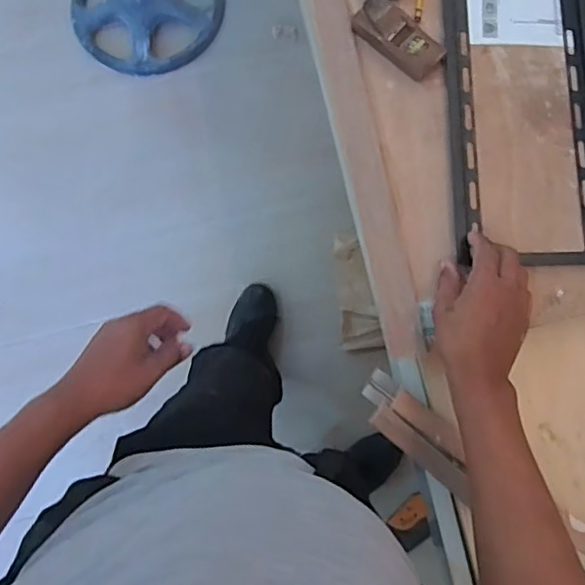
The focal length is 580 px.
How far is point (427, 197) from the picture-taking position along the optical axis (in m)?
0.597

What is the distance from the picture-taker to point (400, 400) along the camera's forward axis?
605mm

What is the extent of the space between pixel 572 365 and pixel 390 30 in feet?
1.336

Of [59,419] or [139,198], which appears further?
[139,198]

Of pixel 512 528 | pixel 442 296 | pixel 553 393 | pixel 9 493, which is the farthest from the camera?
pixel 553 393

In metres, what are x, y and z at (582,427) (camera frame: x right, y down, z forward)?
(0.300, 0.139, 0.587)

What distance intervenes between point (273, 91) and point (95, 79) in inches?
18.75

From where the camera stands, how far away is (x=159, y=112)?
5.141ft

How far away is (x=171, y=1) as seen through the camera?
1.498 meters

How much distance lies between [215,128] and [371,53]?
1.007m

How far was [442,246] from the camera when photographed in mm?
585

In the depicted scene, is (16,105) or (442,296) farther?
(16,105)

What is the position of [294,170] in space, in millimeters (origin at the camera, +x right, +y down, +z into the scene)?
(8, -325, 1501)

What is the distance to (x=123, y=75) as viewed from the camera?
1.543 metres

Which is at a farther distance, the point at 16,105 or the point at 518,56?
the point at 16,105

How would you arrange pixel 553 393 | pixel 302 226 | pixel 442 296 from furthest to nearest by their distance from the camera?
pixel 302 226
pixel 553 393
pixel 442 296

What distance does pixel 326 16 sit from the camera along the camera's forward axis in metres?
0.629

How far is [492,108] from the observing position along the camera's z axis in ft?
1.948

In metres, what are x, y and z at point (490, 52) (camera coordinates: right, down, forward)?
(0.224, -0.272, 0.603)

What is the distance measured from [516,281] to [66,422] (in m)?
0.404

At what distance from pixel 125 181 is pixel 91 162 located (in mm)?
101

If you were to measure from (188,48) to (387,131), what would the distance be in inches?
43.16

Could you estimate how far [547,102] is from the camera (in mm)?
585
